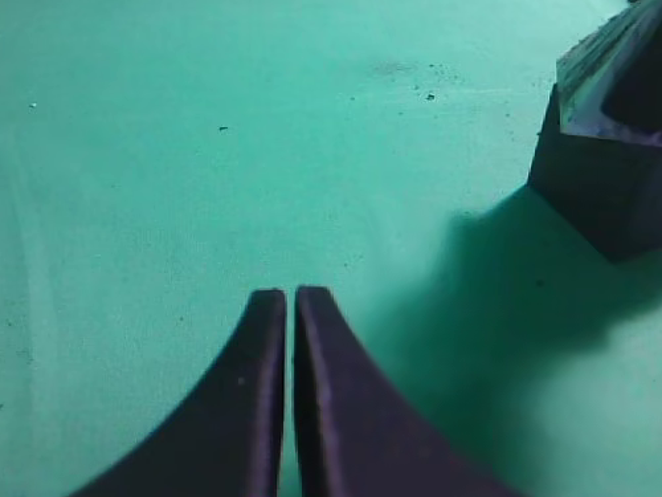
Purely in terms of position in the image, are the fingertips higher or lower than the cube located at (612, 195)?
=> lower
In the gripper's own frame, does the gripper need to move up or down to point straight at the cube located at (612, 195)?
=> down
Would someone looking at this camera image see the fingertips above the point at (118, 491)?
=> yes
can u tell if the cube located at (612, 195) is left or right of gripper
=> right
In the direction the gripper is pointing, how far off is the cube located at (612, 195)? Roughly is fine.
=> 15 centimeters
